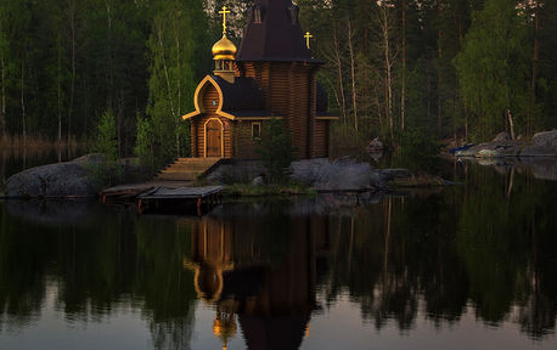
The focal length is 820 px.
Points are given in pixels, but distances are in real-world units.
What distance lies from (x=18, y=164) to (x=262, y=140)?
85.1 ft

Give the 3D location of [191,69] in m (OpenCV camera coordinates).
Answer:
(-6.30, -7.70, 61.04)

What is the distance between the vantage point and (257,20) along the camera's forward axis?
1811 inches

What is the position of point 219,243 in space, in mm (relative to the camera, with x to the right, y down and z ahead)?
(-1697, 2003, 24194)

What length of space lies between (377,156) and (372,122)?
53.0 ft

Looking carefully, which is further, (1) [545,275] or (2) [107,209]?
(2) [107,209]

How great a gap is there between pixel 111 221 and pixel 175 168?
11.5 m

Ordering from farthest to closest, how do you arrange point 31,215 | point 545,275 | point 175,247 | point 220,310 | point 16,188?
point 16,188
point 31,215
point 175,247
point 545,275
point 220,310

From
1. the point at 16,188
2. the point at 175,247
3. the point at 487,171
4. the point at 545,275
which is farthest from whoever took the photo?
the point at 487,171

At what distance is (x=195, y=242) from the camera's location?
24.6 meters

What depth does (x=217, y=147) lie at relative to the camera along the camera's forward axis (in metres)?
43.8

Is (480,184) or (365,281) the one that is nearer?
(365,281)

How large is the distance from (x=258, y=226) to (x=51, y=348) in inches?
555

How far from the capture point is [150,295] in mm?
17600

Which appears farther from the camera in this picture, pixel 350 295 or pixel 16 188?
pixel 16 188

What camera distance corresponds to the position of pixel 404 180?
4416 cm

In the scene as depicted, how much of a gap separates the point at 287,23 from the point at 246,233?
22.4m

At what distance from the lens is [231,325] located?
15.0m

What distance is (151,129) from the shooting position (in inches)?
1762

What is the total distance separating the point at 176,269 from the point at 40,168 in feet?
71.6

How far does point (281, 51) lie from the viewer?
148 ft

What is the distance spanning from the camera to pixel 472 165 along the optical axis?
211 ft

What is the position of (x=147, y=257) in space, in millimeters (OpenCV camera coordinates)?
(-3442, 2181, 22234)
